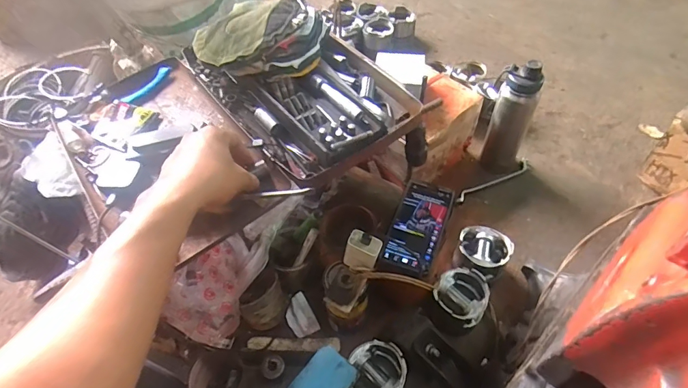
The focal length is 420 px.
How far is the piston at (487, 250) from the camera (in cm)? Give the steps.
Opposite edges: (458, 236), (510, 259)
Actual size across the line of sight: about 10.8 cm
Size in pixels = sqrt((510 - 458)^2 + (259 - 236)^2) = 57 px
Depth = focal length * actual size / size in pixels = 420 * 10.8 / 57 = 79.6 cm
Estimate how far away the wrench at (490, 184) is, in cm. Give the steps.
Opposite edges: (455, 201), (528, 163)
Actual size across the line of sight: about 18.8 cm
Size in pixels = sqrt((528 - 455)^2 + (201 - 163)^2) = 82 px
Depth = focal length * actual size / size in pixels = 420 * 18.8 / 82 = 96.3 cm
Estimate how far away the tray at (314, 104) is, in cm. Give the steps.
Opposite edges: (183, 51), (425, 159)
Actual size across the line of sight: about 37.9 cm
Size in pixels = sqrt((425 - 183)^2 + (159 - 51)^2) = 265 px
Depth = focal length * actual size / size in pixels = 420 * 37.9 / 265 = 60.1 cm
